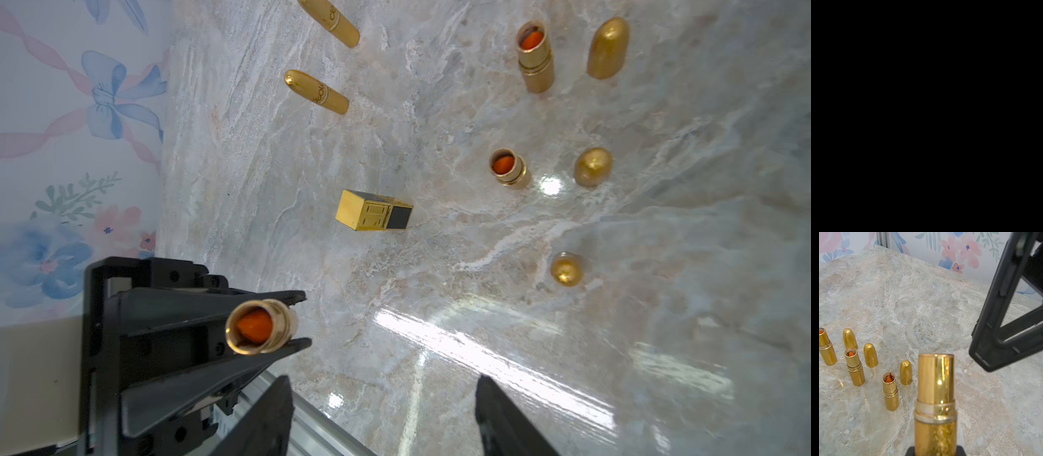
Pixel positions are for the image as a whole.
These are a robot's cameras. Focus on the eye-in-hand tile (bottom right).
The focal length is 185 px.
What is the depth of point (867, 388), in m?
0.279
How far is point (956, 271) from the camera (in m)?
0.635
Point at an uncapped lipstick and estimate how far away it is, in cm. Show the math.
Position in the image: (935, 437)
Edge pixels: (914, 430), (956, 430)
Size in the image = 956 − 914 = 42 px
Real size ≈ 1.7 cm
Distance = focal length × real size / size in the image = 185 × 1.7 / 42 = 7.5 cm
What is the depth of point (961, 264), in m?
0.615
